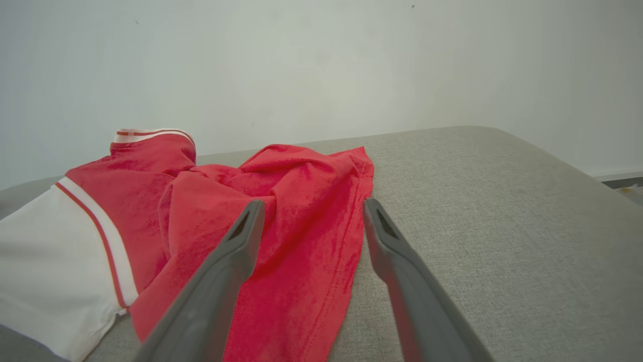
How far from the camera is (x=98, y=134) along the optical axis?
23.95 inches

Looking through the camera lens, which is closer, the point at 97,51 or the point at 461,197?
the point at 461,197

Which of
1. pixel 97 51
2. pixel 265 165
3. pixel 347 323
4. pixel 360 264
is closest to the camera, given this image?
pixel 347 323

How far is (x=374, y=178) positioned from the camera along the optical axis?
30.5cm

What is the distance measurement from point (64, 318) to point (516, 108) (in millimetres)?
863

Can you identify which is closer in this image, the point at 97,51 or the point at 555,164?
the point at 555,164

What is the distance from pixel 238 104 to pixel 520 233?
571mm

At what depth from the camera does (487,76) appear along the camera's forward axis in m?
0.566

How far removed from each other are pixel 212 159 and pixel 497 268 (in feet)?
1.364

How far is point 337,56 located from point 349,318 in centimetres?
52.2

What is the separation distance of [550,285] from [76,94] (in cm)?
88.7

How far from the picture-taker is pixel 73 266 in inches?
7.57

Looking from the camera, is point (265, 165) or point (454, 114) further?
point (454, 114)

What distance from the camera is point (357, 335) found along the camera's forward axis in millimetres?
161

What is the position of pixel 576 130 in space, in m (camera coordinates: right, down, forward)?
(0.702, -0.136, 0.637)

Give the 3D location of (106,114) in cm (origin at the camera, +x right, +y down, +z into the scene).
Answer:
(-52.2, -16.1, 58.3)

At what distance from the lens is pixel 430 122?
0.618 meters

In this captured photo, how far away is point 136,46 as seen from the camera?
513 mm

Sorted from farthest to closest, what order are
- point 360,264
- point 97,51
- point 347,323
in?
point 97,51 > point 360,264 > point 347,323

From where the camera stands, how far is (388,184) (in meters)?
0.291

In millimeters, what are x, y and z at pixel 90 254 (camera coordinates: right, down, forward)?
(-195, 63, 201)

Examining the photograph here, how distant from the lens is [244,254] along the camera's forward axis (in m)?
0.084

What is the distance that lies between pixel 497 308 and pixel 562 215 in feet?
0.466
